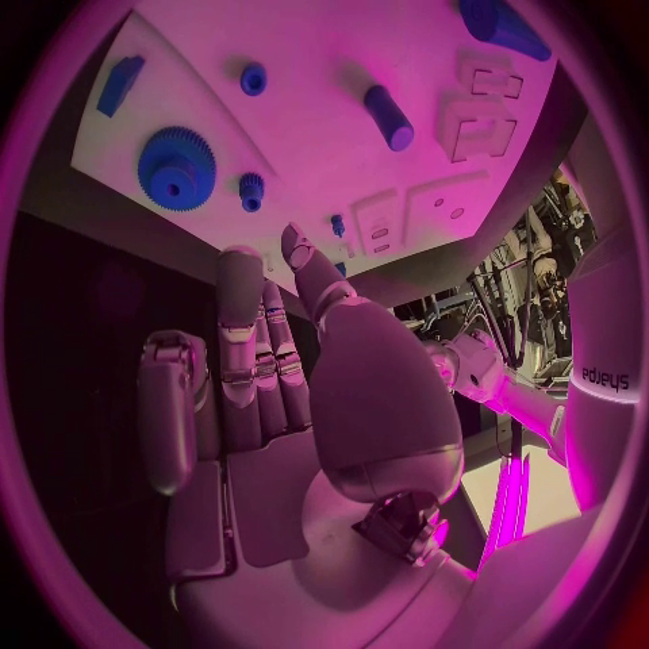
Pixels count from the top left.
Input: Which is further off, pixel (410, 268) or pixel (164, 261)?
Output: Pixel (410, 268)
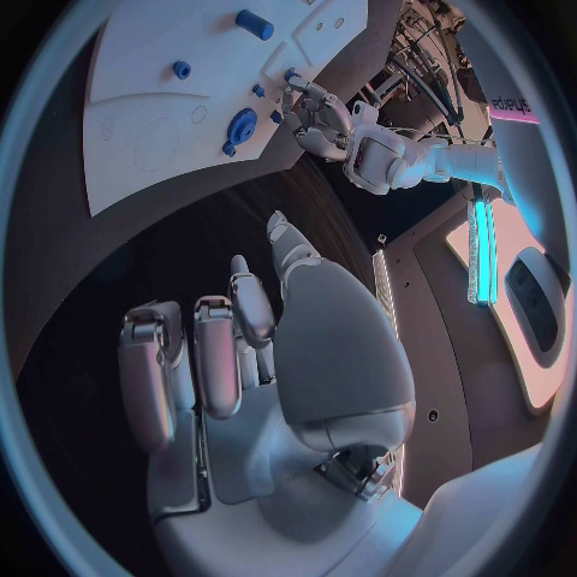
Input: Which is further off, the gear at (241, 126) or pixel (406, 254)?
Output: Pixel (406, 254)
